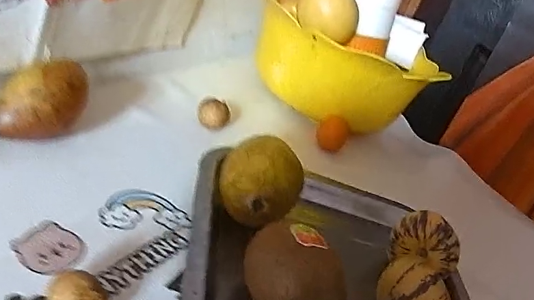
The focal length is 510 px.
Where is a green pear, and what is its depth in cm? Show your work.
Pixel: (260, 179)
Opposite edges: (219, 199), (300, 161)
Size in the image = sqrt((300 - 219)**2 + (199 - 161)**2) = 89 px
Actual size ~ 5.7 cm
Distance from the camera = focal length * actual size / size in the image = 510 * 5.7 / 89 = 32.7 cm
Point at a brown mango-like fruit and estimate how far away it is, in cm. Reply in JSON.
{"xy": [35, 99], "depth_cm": 28.2}
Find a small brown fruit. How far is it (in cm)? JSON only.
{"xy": [76, 297], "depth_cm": 20.1}
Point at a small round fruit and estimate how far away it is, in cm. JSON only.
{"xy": [215, 113], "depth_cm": 41.1}
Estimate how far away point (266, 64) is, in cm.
50.0
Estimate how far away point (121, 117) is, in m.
0.378
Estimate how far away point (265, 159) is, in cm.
31.1
